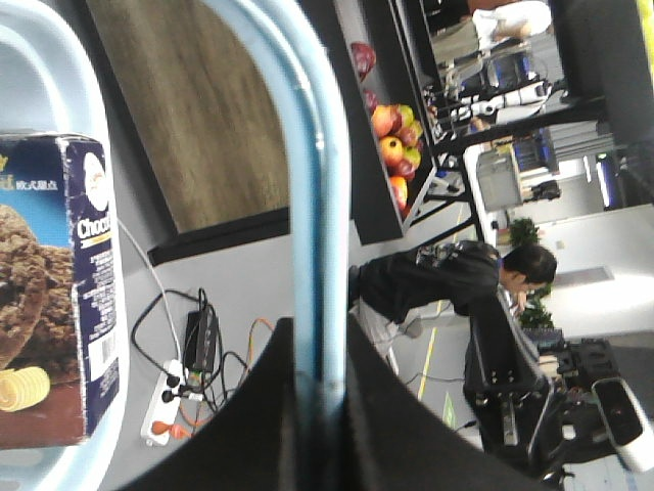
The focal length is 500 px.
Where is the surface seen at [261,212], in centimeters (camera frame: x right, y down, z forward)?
(-14.0, -2.9, 131.5)

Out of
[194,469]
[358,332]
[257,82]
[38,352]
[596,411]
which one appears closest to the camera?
[194,469]

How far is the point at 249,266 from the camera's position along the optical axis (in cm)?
194.7

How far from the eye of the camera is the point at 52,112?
0.211 metres

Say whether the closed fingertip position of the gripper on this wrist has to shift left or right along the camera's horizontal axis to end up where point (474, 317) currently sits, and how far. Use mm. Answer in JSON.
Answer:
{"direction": "right", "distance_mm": 125}

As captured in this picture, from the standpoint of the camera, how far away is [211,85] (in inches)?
48.73

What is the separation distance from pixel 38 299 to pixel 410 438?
16.4 cm

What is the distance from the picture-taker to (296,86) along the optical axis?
0.083m

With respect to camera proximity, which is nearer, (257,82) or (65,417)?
(65,417)

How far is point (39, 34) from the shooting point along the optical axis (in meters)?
0.196

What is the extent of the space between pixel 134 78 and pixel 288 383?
134.3 centimetres

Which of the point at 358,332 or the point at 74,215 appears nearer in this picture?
the point at 358,332

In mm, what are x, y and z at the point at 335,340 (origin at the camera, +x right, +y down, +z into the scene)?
(4, 21, 92)

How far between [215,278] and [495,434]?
1426 mm

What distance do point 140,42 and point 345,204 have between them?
132.6 centimetres

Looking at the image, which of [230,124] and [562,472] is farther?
[230,124]

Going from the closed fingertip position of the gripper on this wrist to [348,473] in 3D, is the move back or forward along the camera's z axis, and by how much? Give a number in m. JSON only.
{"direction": "back", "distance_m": 0.030}

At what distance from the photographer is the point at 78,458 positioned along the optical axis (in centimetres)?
21.2

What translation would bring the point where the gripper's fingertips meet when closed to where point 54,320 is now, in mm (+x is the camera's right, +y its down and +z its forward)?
(-97, 6, 70)

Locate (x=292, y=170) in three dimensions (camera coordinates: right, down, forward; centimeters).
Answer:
(-0.4, -0.9, 8.4)

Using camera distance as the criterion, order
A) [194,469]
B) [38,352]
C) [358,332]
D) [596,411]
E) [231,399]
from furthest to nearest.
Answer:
[596,411], [38,352], [358,332], [231,399], [194,469]

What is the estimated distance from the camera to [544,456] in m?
0.379

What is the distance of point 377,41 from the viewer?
5.334 ft

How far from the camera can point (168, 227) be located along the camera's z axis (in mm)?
1465

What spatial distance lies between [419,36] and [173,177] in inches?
58.14

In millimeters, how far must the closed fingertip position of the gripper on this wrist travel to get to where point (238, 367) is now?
1698
